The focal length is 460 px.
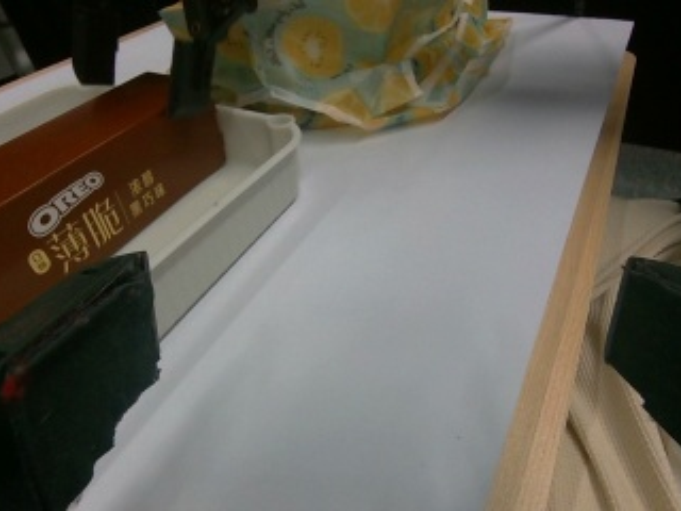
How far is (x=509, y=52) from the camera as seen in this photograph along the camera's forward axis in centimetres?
42.5

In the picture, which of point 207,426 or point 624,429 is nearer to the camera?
point 207,426

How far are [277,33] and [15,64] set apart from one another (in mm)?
1784

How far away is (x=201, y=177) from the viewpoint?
28.1 cm

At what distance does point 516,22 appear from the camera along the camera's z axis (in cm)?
49.0

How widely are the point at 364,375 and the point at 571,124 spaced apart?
24.5cm

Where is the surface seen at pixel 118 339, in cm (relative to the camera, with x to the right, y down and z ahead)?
(-3.5, 1.3, 7.3)

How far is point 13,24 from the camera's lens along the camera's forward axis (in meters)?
1.511

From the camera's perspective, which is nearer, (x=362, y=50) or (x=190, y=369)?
(x=190, y=369)

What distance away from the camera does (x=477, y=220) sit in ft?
0.814

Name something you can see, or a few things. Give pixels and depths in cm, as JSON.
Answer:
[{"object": "box", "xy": [47, 213], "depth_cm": 20.1}, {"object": "tray", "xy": [258, 182], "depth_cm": 22.8}]

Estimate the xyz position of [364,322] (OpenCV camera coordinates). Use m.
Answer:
(0.011, 0.029, 0.202)

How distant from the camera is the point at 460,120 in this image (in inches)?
13.07

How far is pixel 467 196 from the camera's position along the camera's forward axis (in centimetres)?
26.5

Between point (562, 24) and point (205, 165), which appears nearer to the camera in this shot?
point (205, 165)

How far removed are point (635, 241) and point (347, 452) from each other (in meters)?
0.203

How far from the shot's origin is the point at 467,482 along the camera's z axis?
5.91 inches

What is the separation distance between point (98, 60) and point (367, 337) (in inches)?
8.57
